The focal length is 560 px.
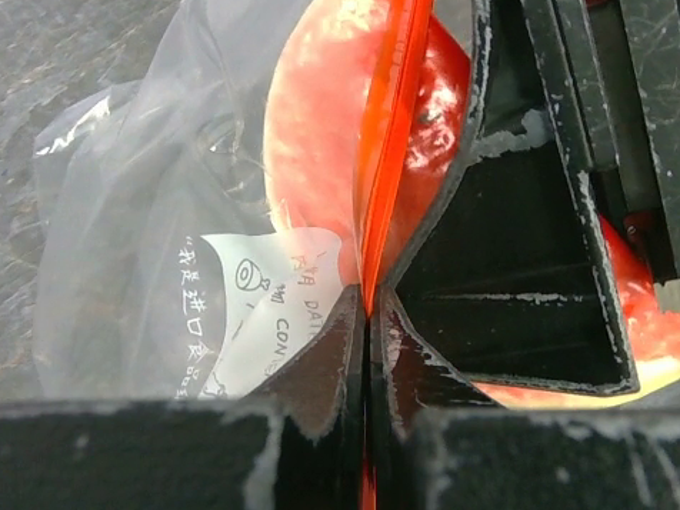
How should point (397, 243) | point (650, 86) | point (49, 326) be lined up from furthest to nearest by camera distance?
1. point (49, 326)
2. point (397, 243)
3. point (650, 86)

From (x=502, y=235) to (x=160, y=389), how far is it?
26.6 cm

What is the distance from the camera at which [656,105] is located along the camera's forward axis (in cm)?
10.9

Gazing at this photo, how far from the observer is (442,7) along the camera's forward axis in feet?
1.464

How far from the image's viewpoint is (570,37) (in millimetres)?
94

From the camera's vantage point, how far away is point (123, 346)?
1.144 feet

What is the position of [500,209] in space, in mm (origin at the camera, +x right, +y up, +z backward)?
(36, 10, -123)

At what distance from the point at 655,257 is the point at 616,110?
4.4 cm

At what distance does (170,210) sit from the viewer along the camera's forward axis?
36.6cm

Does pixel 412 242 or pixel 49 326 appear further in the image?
pixel 49 326

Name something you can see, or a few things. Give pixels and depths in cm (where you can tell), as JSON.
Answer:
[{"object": "zipper", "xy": [390, 127], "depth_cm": 15.4}, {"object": "clear zip-top bag", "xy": [142, 185]}]

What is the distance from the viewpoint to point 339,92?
170mm

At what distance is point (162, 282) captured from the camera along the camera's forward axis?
0.355 meters

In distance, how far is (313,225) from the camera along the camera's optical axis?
178 millimetres

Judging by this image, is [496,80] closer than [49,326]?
Yes

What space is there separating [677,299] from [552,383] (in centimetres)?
3.6

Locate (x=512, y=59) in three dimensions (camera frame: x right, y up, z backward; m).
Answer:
(0.034, 0.039, -0.106)

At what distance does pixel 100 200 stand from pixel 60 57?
0.384 ft
